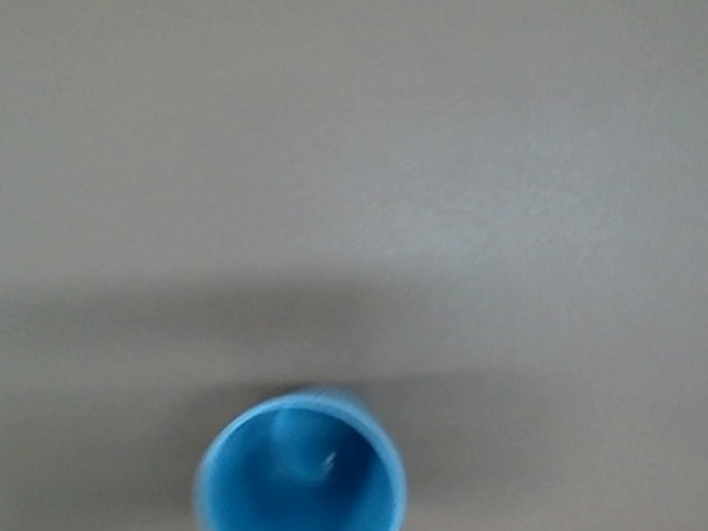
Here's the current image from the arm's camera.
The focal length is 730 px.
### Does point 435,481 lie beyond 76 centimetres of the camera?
no

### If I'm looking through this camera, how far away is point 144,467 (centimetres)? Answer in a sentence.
Point 144,467 has a depth from the camera of 40 centimetres.

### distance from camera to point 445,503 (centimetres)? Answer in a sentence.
Relative to the camera, point 445,503 sits at a depth of 39 centimetres.

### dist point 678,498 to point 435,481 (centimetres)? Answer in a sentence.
In the real scene, point 678,498 and point 435,481 are separated by 14 centimetres, point to point.

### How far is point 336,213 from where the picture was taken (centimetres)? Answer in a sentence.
The depth of point 336,213 is 39 centimetres.

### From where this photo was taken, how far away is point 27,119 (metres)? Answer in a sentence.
In this image, the depth of point 27,119 is roughly 0.39 metres.

